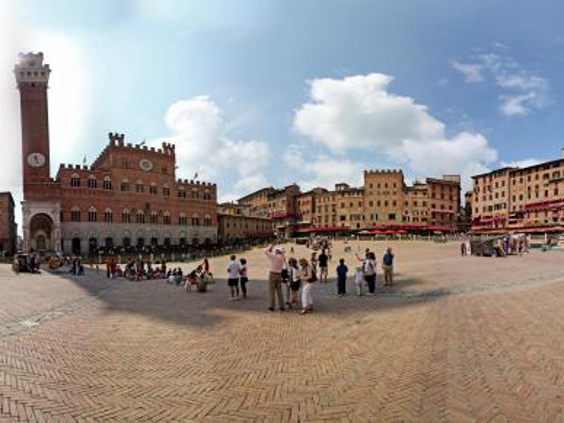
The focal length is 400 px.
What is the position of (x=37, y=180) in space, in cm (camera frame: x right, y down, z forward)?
(-3052, -389, 4920)

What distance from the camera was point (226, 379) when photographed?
21.2 feet

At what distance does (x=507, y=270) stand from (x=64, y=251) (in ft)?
159

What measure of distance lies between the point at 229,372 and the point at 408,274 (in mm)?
15927

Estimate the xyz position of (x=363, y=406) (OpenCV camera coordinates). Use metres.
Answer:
(1.10, 2.65, 5.43)

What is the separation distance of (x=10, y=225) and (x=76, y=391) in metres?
73.1

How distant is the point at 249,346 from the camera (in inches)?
328

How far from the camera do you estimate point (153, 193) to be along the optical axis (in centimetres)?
5918

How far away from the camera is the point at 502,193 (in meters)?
78.0

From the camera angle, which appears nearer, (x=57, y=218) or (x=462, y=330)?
(x=462, y=330)

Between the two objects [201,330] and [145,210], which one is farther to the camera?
[145,210]

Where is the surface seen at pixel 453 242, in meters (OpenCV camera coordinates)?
(22.95, 4.21, 53.59)

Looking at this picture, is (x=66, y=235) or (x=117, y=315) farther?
(x=66, y=235)

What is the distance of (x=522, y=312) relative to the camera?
10538 millimetres

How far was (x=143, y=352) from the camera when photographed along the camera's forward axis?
8.05 m

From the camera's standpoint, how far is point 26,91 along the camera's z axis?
49.7m

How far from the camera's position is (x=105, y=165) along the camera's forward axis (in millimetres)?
58252

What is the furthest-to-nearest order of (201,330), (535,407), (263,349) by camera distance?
(201,330)
(263,349)
(535,407)

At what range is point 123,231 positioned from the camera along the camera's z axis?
181 ft

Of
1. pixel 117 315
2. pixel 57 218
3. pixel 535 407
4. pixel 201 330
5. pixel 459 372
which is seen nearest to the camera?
pixel 535 407

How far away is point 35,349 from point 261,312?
19.1 ft

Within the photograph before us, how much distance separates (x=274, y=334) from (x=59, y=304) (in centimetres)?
897

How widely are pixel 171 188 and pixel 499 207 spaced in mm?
61892
